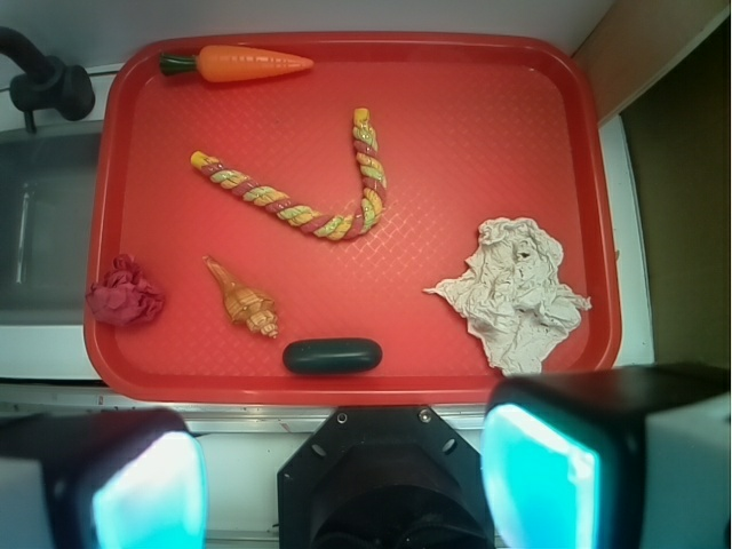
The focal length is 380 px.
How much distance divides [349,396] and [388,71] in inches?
10.44

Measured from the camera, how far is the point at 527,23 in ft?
0.96

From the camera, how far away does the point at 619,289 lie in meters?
0.30

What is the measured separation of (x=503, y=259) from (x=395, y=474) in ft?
0.57

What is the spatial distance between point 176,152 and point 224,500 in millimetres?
278

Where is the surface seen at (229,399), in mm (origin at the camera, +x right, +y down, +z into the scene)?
(-86, 87, 272)

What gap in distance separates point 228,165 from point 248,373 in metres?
0.17

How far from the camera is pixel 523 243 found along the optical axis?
0.29m

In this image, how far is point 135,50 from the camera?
316mm

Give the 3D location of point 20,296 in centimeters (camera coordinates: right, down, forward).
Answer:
(-28.2, 1.4, 30.3)

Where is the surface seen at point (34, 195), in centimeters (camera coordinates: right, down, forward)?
(-27.8, -7.6, 31.3)

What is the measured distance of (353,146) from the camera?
0.992 feet

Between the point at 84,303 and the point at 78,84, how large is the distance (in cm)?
18.5

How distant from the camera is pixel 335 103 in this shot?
309 millimetres

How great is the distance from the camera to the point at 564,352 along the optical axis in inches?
11.16

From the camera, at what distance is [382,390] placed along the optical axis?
26.9 centimetres

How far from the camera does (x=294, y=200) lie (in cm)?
28.7

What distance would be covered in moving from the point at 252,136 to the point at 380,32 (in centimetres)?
13.8
